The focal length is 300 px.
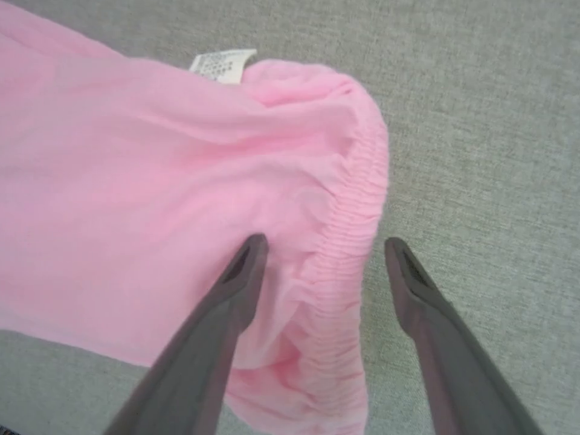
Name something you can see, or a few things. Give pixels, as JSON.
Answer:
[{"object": "tag", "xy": [223, 64]}]

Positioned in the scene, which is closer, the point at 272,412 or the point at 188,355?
the point at 188,355

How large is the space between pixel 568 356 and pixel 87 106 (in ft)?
0.726

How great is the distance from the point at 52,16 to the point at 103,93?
0.202ft

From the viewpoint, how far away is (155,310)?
0.120 metres

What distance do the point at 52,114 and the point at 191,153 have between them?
6.6 cm

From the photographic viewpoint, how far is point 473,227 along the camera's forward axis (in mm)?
113

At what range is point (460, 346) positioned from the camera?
0.065 meters

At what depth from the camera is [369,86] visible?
0.394 ft

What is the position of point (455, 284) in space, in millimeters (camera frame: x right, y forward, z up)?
(67, 115, -27)

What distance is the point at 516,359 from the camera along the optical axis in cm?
11.3

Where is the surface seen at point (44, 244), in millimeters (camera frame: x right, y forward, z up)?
(-103, 132, -12)

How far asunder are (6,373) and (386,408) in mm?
191

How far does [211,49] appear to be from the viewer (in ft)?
0.431

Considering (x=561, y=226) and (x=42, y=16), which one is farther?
(x=42, y=16)

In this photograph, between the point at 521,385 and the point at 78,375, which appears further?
the point at 78,375

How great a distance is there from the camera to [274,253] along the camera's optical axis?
0.110m

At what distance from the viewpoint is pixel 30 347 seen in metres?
0.155
